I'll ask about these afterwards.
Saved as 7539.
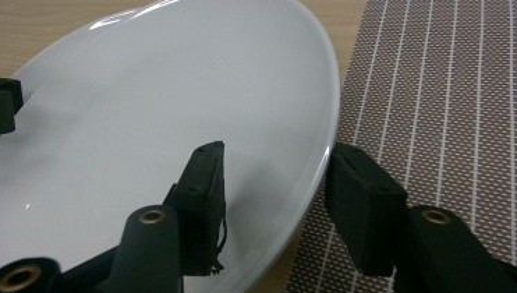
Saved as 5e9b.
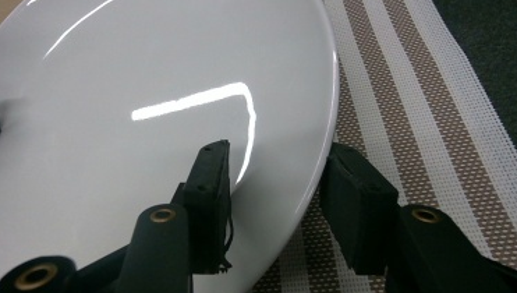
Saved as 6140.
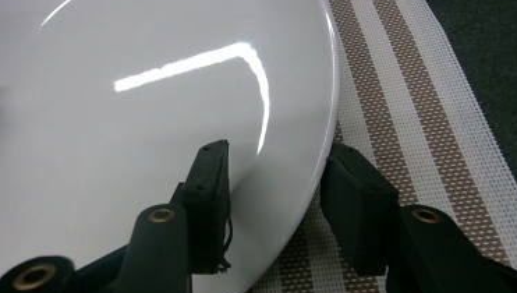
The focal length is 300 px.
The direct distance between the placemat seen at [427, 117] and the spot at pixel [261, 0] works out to 9 cm.
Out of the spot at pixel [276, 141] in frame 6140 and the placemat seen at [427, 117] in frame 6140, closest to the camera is the spot at pixel [276, 141] in frame 6140.
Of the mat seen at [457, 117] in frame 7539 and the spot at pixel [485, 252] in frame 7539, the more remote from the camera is the mat seen at [457, 117] in frame 7539.
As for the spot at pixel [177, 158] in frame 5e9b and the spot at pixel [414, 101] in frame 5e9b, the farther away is the spot at pixel [414, 101] in frame 5e9b.
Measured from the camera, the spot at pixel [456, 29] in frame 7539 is 17 cm away.
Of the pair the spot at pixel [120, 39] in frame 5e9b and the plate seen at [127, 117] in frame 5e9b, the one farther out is the spot at pixel [120, 39] in frame 5e9b.
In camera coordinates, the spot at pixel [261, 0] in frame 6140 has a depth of 14 cm.
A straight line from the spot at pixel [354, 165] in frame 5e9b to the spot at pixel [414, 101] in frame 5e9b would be 9 cm long.
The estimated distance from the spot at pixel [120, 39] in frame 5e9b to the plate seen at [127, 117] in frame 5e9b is 5 cm.
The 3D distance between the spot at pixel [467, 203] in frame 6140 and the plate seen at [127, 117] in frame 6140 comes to 15 cm.
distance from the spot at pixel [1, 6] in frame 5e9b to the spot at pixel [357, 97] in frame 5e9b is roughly 34 cm
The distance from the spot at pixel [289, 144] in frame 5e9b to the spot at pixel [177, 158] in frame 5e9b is 5 cm.
